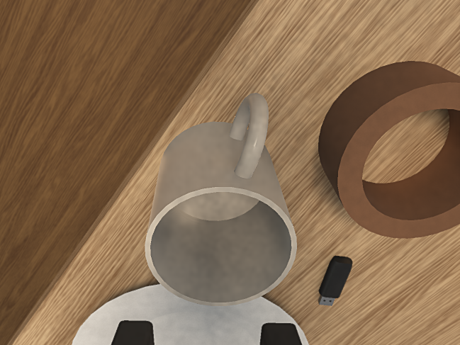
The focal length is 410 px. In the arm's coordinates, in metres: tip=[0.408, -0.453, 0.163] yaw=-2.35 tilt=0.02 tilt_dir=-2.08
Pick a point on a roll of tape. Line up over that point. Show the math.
Roll of tape: at (366, 122)
Spot straight below the gripper: (203, 117)
Error right in the picture: about 0.092 m
Error up in the picture: about 0.015 m
Picture right, in the arm's axes = (cos(yaw), sin(yaw)) = (cos(-2.35), sin(-2.35)) = (-0.703, -0.711)
Picture up, in the arm's axes = (-sin(yaw), cos(yaw)) = (0.711, -0.703)
Move = error right * picture right + error up * picture up = 0.092 * (-0.703, -0.711) + 0.015 * (0.711, -0.703) = (-0.054, -0.076) m
Goal = tip + move = (0.408, -0.453) + (-0.054, -0.076) = (0.354, -0.529) m
Distance to move = sqrt((-0.054)^2 + (-0.076)^2) = 0.093 m
Lined up to begin with (within 0.02 m)? 0.093 >= 0.02, so no
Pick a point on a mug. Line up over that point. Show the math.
Mug: at (220, 227)
Spot straight below the gripper: (203, 117)
Error right in the picture: about 0.014 m
Error up in the picture: about -0.084 m
Picture right, in the arm's axes = (cos(yaw), sin(yaw)) = (cos(-2.35), sin(-2.35)) = (-0.703, -0.711)
Picture up, in the arm's axes = (-sin(yaw), cos(yaw)) = (0.711, -0.703)
Move = error right * picture right + error up * picture up = 0.014 * (-0.703, -0.711) + (-0.084) * (0.711, -0.703) = (-0.070, 0.049) m
Goal = tip + move = (0.408, -0.453) + (-0.070, 0.049) = (0.338, -0.404) m
Distance to move = sqrt((-0.070)^2 + 0.049^2) = 0.085 m
Lined up to begin with (within 0.02 m)? 0.085 >= 0.02, so no
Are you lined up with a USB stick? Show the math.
USB stick: at (334, 279)
Spot straight below the gripper: (203, 117)
Error right in the picture: about 0.110 m
Error up in the picture: about -0.139 m
Picture right, in the arm's axes = (cos(yaw), sin(yaw)) = (cos(-2.35), sin(-2.35)) = (-0.703, -0.711)
Picture up, in the arm's axes = (-sin(yaw), cos(yaw)) = (0.711, -0.703)
Move = error right * picture right + error up * picture up = 0.110 * (-0.703, -0.711) + (-0.139) * (0.711, -0.703) = (-0.176, 0.020) m
Goal = tip + move = (0.408, -0.453) + (-0.176, 0.020) = (0.232, -0.433) m
Distance to move = sqrt((-0.176)^2 + 0.020^2) = 0.177 m
Lined up (within 0.02 m)? 0.177 >= 0.02, so no
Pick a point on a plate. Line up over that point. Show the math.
Plate: at (182, 332)
Spot straight below the gripper: (203, 117)
Error right in the picture: about -0.019 m
Error up in the picture: about -0.211 m
Picture right, in the arm's axes = (cos(yaw), sin(yaw)) = (cos(-2.35), sin(-2.35)) = (-0.703, -0.711)
Picture up, in the arm's axes = (-sin(yaw), cos(yaw)) = (0.711, -0.703)
Move = error right * picture right + error up * picture up = -0.019 * (-0.703, -0.711) + (-0.211) * (0.711, -0.703) = (-0.137, 0.162) m
Goal = tip + move = (0.408, -0.453) + (-0.137, 0.162) = (0.271, -0.291) m
Distance to move = sqrt((-0.137)^2 + 0.162^2) = 0.212 m
Lined up to begin with (within 0.02 m)? 0.212 >= 0.02, so no
